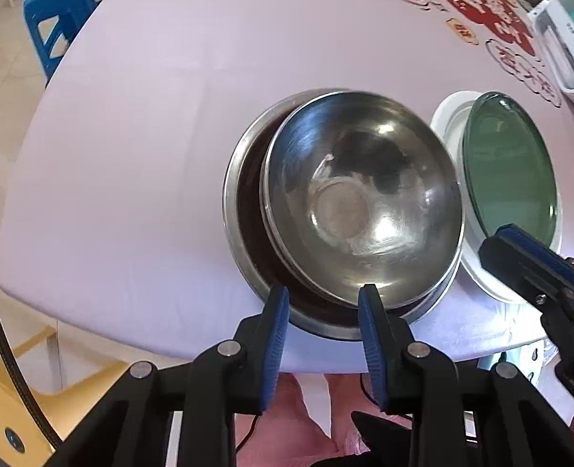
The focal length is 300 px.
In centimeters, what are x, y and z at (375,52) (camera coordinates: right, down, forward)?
(8.5, -18.2, 24.8)

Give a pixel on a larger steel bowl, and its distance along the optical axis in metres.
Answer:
[245,230], 0.142 metres

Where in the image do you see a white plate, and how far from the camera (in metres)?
(446, 119), 0.225 metres

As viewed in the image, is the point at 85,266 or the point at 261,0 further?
the point at 261,0

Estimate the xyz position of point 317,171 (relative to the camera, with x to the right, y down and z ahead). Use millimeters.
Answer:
(16, -32, 151)

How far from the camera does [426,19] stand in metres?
0.280

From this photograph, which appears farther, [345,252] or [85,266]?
[85,266]

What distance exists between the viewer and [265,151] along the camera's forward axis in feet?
0.483

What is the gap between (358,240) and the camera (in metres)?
0.152

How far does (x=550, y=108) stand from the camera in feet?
1.036

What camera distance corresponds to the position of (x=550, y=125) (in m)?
0.304

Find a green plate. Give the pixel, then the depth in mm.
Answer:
[508, 167], 215 mm

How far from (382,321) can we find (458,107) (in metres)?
0.246

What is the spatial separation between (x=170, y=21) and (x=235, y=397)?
0.301m

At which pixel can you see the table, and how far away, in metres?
(153, 110), 0.199 metres

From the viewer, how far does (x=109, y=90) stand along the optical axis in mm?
194

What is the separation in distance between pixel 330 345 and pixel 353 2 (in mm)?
354

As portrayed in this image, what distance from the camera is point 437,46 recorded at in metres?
0.272

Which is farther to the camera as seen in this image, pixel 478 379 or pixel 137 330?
pixel 137 330

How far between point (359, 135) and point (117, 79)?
8.12 inches

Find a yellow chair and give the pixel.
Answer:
[48,412]

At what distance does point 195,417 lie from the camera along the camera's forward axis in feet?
0.185
